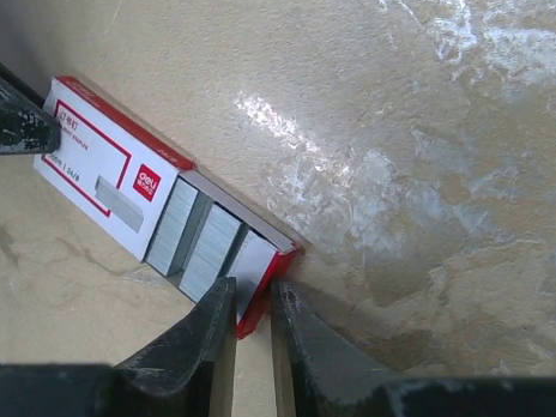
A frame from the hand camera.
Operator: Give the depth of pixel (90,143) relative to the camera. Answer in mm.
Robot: about 170mm
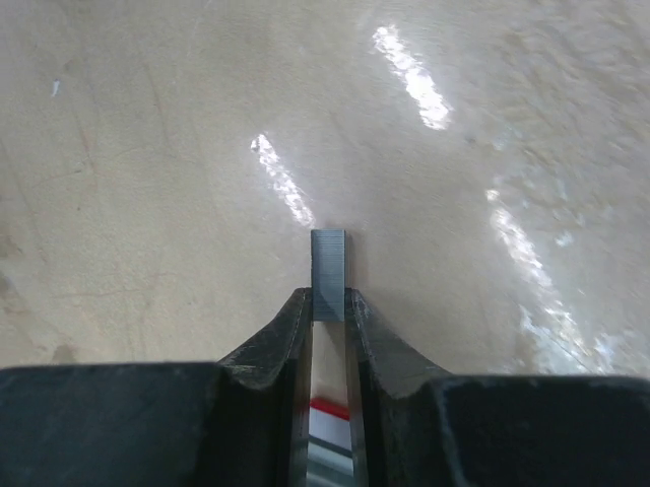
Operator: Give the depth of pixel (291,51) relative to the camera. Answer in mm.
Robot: about 156mm
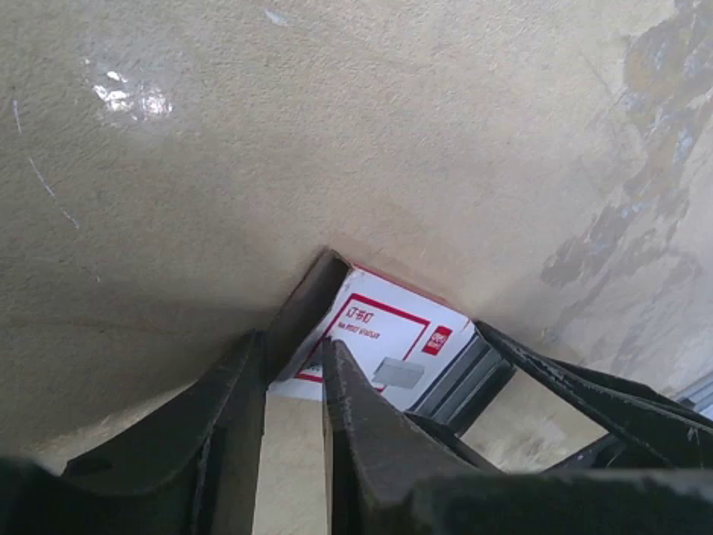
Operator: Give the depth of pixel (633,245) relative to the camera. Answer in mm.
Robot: about 289mm
